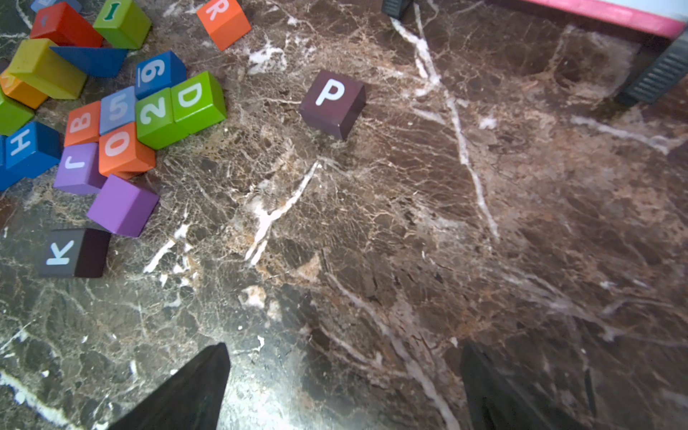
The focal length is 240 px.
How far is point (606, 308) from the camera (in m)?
0.107
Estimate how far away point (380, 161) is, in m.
0.144
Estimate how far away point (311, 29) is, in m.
0.178
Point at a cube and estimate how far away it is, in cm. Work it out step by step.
Position in the image: (75, 254)
Endpoints: (74, 277), (75, 228)
Size in the image = √((75 - 74)² + (277 - 228)²) = 49 px
Physical size ≈ 3.0 cm
Depth = focal length × physical size / size in the image = 240 × 3.0 / 49 = 14.7 cm
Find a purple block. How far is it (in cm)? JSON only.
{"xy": [123, 206], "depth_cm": 15.3}
